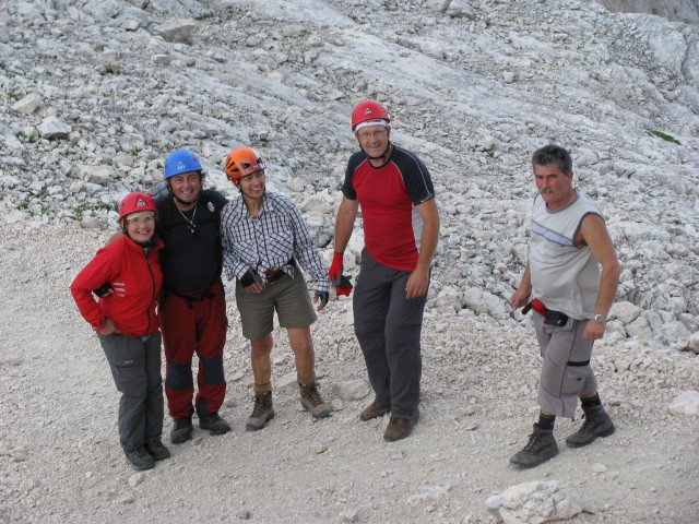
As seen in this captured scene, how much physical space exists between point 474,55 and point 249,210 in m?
13.1

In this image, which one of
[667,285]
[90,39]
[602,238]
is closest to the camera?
[602,238]

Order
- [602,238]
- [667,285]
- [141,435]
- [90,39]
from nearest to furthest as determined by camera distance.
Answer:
[602,238], [141,435], [667,285], [90,39]

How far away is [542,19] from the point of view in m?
19.7

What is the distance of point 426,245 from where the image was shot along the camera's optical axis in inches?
215

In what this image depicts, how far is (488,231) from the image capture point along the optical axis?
1027 centimetres

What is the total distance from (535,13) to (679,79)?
3745mm

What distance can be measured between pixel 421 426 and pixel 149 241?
2.41 meters

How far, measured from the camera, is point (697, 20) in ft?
80.3

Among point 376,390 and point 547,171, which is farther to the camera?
point 376,390

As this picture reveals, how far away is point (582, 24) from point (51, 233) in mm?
14716

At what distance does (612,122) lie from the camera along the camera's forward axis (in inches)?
616

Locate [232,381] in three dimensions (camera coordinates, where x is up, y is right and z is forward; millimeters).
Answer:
(-1040, -1021, 7078)

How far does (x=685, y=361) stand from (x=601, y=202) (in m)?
5.63

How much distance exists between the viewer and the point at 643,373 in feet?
21.4

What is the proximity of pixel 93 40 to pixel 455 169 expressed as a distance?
667 cm

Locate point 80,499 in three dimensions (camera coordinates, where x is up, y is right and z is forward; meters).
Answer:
(-1.59, -1.80, 5.45)

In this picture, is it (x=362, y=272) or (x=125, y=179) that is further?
(x=125, y=179)

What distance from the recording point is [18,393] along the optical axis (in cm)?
689

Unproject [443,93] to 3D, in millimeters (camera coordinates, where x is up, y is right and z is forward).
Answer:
(3262, 1827, 15734)

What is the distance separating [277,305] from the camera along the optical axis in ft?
19.9

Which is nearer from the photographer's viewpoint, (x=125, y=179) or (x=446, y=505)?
(x=446, y=505)

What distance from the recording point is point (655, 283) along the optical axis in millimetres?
9336
